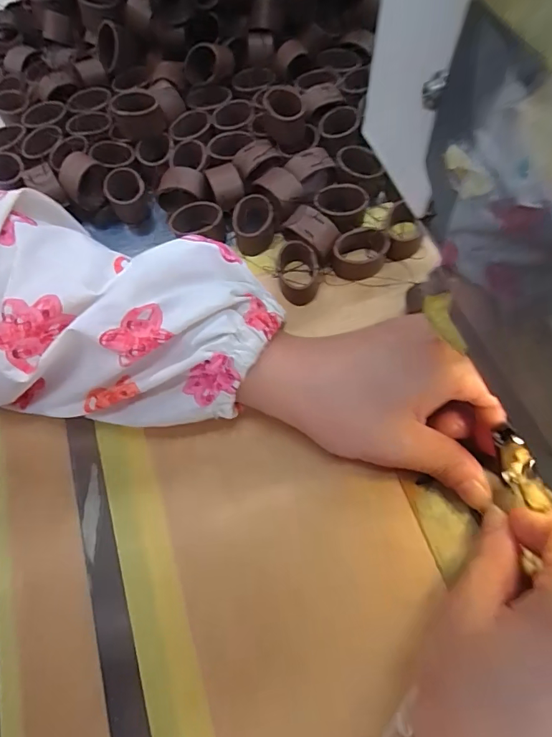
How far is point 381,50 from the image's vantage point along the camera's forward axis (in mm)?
129

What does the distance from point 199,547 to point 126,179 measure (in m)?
0.229

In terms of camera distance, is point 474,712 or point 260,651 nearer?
point 474,712

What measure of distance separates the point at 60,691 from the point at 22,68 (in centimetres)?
41.7

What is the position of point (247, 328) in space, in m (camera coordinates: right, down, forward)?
(-0.012, -0.017, 0.191)

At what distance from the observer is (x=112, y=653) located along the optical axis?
19.6cm

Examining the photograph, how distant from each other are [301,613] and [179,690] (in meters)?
0.059

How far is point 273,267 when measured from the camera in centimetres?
26.8

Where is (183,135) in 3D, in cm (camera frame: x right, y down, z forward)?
(-6.2, -15.7, 29.9)

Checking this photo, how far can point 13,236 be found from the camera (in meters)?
0.202

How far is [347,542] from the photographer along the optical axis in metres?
0.207

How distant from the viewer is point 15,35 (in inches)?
14.15

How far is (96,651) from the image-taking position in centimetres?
19.5

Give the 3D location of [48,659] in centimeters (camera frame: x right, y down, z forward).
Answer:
(-9.7, 12.4, 19.3)

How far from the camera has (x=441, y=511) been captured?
0.210 m

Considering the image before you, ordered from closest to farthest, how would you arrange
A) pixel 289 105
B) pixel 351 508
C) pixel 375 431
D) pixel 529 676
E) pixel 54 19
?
pixel 529 676 → pixel 375 431 → pixel 351 508 → pixel 289 105 → pixel 54 19

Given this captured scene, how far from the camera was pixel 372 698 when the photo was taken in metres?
0.181

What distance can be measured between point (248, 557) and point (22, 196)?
0.201 meters

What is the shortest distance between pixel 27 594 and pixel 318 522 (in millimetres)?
137

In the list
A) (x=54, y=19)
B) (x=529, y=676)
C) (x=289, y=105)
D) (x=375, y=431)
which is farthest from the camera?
(x=54, y=19)

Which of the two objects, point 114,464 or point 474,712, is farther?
point 114,464

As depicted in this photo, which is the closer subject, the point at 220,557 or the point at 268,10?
the point at 220,557

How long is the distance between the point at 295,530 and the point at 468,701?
0.092 metres
